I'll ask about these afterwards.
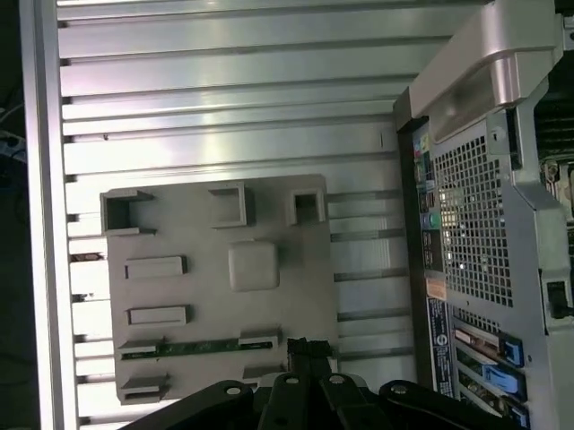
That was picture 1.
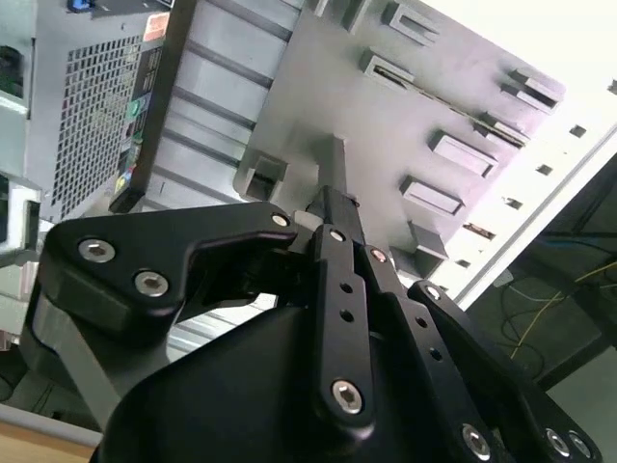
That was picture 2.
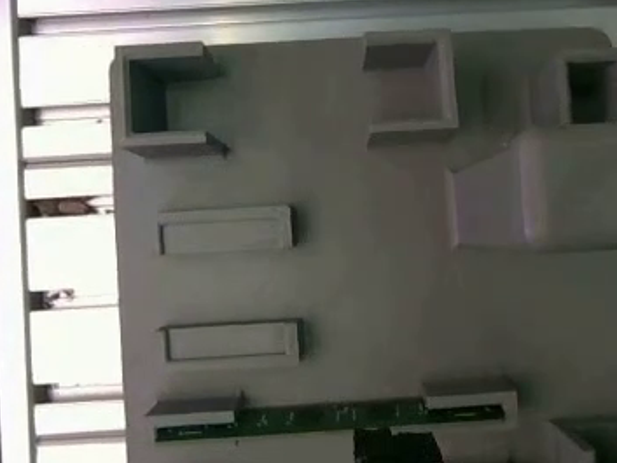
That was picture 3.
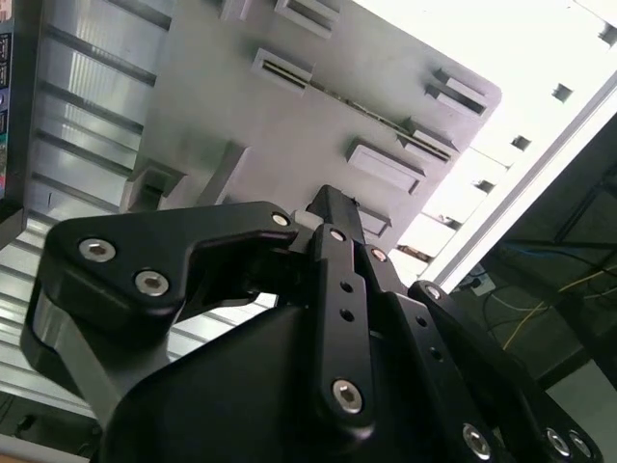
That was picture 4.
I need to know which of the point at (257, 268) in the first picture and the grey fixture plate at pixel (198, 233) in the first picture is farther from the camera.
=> The grey fixture plate at pixel (198, 233) in the first picture.
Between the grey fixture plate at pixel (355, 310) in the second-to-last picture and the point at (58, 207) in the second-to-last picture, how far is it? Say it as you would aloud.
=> Fourteen centimetres.
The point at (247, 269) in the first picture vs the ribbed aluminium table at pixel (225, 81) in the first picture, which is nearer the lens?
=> The point at (247, 269) in the first picture.
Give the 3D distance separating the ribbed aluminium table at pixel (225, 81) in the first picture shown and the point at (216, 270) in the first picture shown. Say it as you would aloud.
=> Nineteen centimetres.
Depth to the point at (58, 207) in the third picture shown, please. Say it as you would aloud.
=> Thirty-one centimetres.
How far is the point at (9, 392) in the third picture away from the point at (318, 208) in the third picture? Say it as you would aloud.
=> Fifteen centimetres.
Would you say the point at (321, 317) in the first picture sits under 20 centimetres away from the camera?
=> No.
